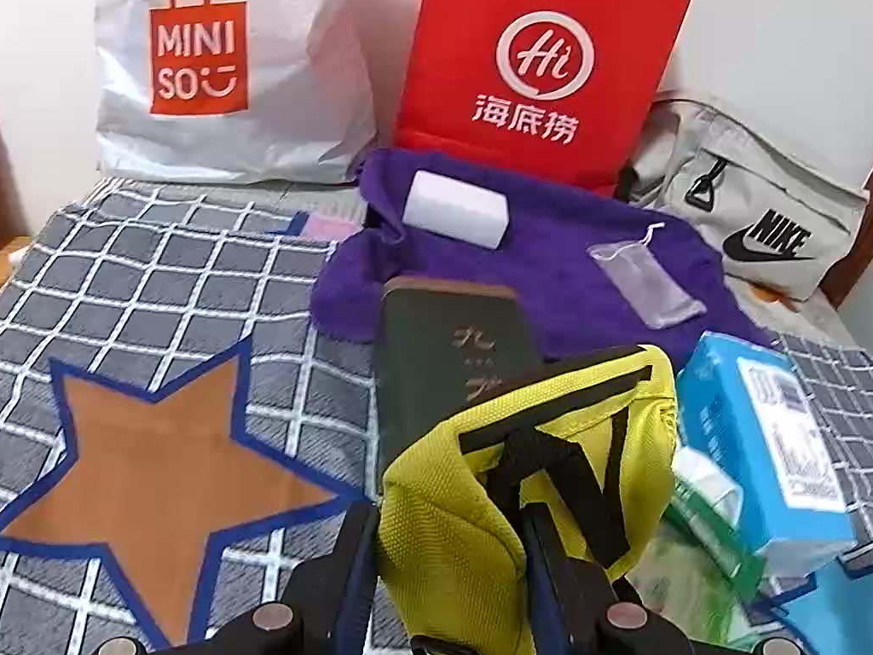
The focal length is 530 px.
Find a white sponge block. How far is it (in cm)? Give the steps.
Pixel: (460, 206)
Edges: (407, 195), (508, 224)
Size in the image = √((508 − 407)² + (224 − 195)²) = 105 px
Real size ≈ 8.4 cm
Distance from the camera = focal length × real size / size in the image = 530 × 8.4 / 105 = 42.4 cm
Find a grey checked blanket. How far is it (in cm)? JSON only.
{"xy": [30, 473], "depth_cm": 20.1}
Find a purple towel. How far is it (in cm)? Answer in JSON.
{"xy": [540, 270], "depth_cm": 42.1}
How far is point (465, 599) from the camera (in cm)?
10.9
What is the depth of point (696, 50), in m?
0.47
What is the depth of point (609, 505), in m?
0.15
